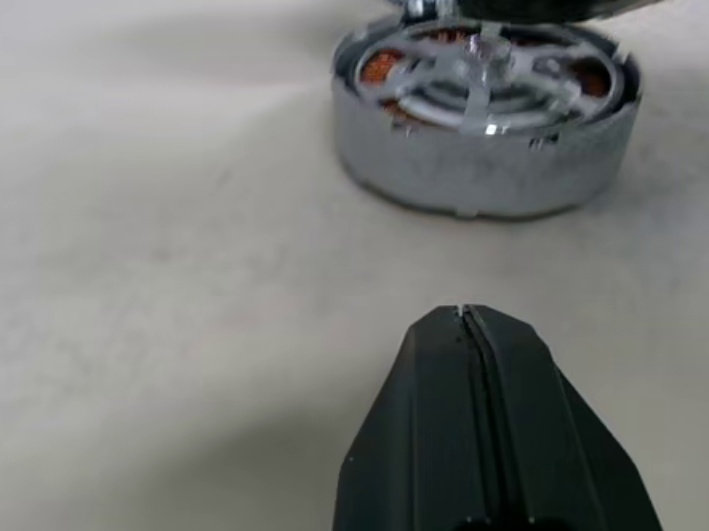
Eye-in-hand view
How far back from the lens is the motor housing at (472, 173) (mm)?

164 millimetres.

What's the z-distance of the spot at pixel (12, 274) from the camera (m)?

0.168 metres.

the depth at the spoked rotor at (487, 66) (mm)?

188 millimetres.

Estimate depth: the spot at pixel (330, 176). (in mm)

195 millimetres.

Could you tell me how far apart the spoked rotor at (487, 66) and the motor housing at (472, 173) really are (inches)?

1.7 inches.

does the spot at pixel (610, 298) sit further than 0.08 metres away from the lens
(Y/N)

Y.

